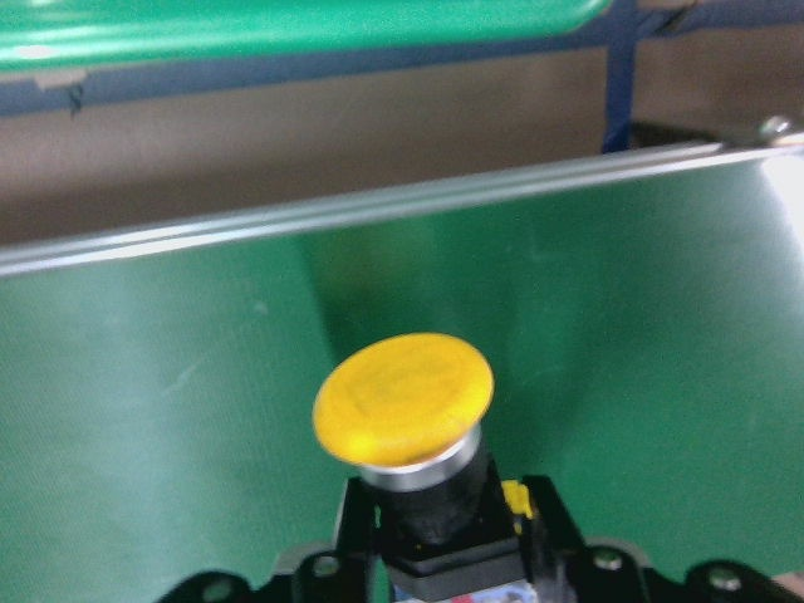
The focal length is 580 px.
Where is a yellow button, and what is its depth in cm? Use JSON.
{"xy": [403, 398], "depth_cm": 13.6}
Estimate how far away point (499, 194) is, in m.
0.162
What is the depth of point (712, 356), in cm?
17.9
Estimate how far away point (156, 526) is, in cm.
18.4
